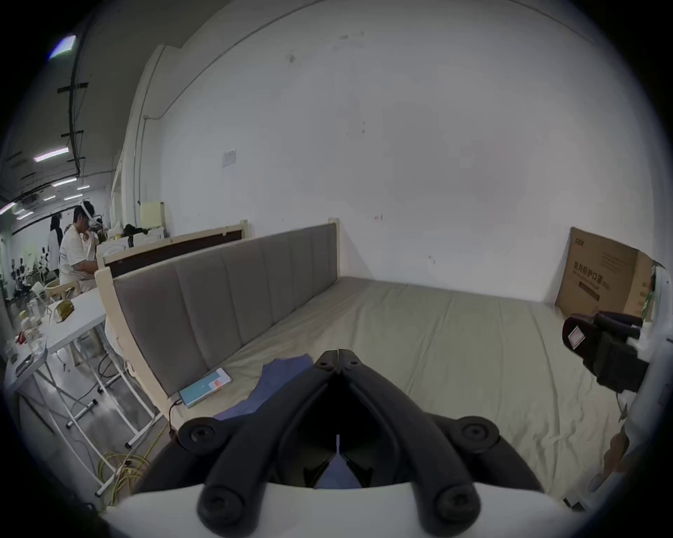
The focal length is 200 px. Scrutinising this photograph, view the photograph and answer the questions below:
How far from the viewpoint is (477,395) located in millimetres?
373

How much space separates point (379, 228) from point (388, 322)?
0.597 metres

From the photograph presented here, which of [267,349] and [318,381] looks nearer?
[318,381]

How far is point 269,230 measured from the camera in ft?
4.956

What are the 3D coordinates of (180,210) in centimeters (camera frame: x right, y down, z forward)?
(-213.4, -81.6, 210.8)

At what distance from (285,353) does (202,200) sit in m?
2.084

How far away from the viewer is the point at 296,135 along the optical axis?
118.1 centimetres

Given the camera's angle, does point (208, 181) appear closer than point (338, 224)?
No

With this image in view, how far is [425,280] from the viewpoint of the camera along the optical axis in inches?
43.84

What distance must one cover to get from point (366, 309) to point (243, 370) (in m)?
0.568

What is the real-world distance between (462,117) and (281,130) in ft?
3.977

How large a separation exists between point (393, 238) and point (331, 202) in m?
0.448

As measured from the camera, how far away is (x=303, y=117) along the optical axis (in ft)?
3.656

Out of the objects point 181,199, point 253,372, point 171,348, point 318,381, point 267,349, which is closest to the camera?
point 318,381

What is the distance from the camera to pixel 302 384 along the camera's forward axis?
0.250ft

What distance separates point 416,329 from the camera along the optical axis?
70.2 centimetres

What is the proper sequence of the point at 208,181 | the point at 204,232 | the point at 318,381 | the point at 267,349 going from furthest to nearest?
1. the point at 208,181
2. the point at 204,232
3. the point at 267,349
4. the point at 318,381

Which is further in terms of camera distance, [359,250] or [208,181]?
[208,181]

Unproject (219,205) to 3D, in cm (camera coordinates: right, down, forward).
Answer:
(-116.1, -64.2, 170.2)

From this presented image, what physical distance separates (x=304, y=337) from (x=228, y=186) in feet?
5.365

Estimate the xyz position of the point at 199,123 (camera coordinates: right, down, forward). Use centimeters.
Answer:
(-162.0, -173.7, 156.2)

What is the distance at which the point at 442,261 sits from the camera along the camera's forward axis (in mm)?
1038

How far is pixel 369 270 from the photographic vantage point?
125.5 cm
